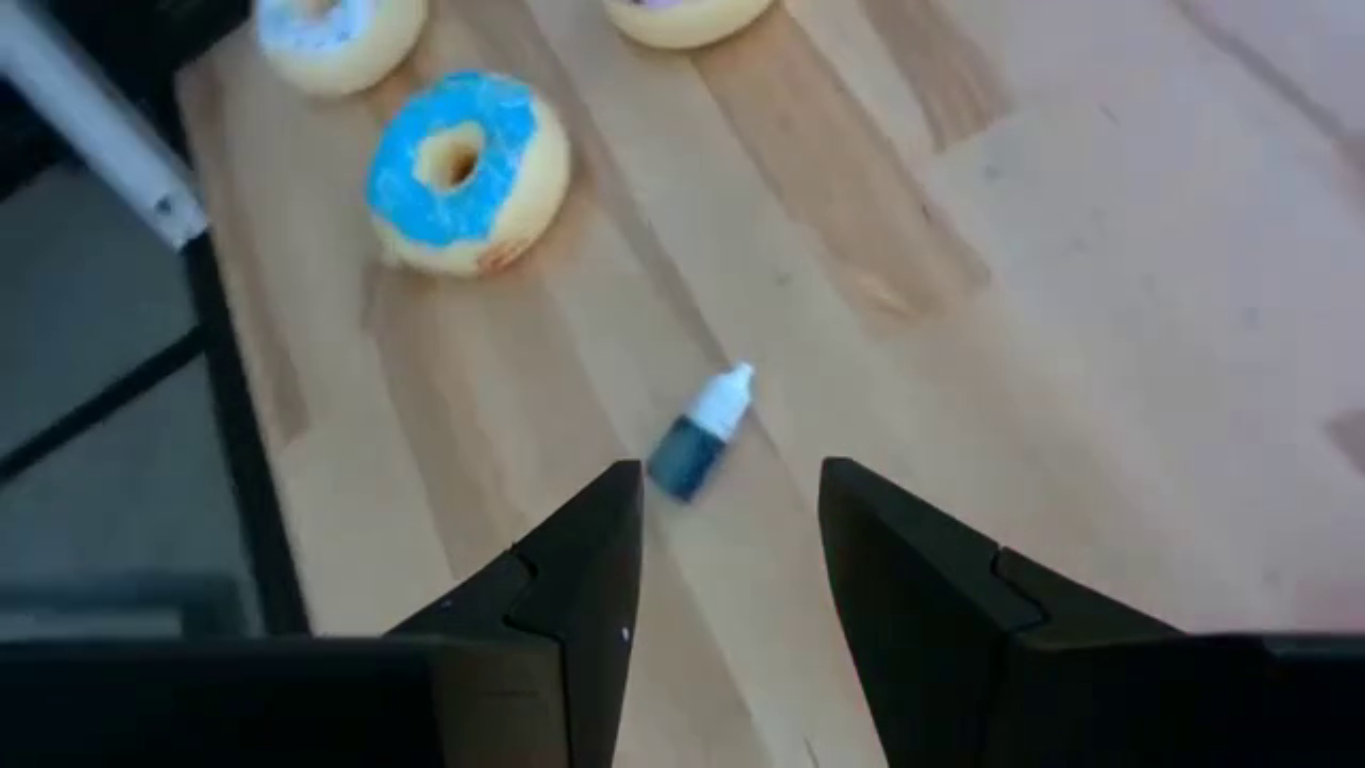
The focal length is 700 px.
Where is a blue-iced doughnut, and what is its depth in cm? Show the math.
Location: (466, 184)
Edge pixels: (441, 270), (498, 75)
Apparent size = √((498 - 441)² + (270 - 75)²) = 203 px
Physical size ≈ 7.9 cm
Distance from the camera = focal length × physical size / apparent size = 700 × 7.9 / 203 = 27.2 cm
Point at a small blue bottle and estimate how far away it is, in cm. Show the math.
Location: (685, 457)
Edge pixels: (664, 488), (750, 366)
Apparent size = √((750 - 664)² + (488 - 366)²) = 149 px
Physical size ≈ 4.9 cm
Distance from the camera = focal length × physical size / apparent size = 700 × 4.9 / 149 = 23.0 cm
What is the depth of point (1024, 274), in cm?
21.7
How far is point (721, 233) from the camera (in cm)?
25.3
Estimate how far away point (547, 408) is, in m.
0.256
